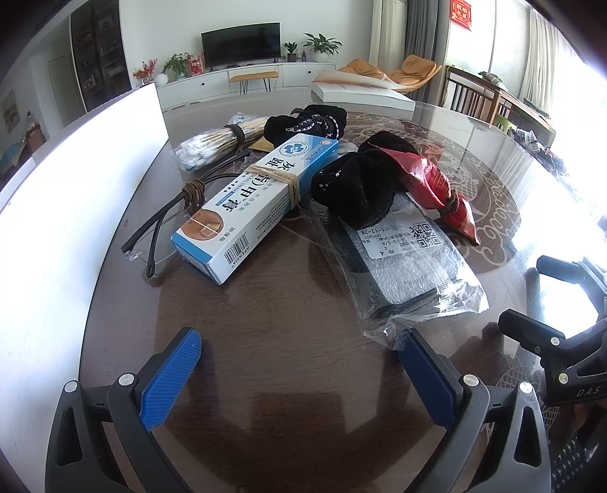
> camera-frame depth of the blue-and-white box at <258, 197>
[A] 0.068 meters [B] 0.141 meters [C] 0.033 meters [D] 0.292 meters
B
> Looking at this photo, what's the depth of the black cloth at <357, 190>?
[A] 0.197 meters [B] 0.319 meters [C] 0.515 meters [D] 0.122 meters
D
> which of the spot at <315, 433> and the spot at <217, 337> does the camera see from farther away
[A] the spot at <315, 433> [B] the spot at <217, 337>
B
